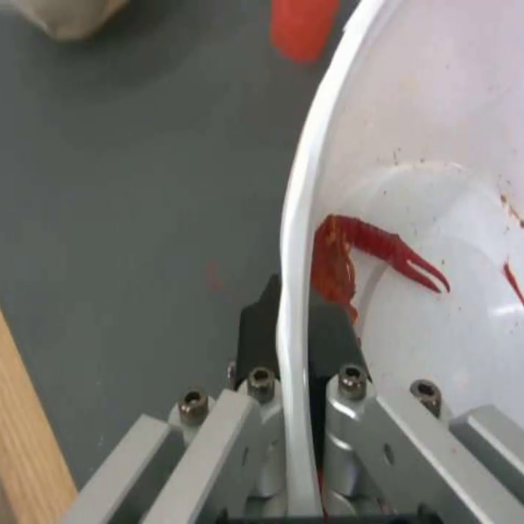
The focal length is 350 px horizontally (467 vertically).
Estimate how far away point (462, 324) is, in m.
0.187
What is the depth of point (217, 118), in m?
0.306
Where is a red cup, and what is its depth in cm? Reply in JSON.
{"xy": [300, 25], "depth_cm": 30.9}
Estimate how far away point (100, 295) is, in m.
0.246
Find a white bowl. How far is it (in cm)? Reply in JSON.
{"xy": [462, 219], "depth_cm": 18.8}
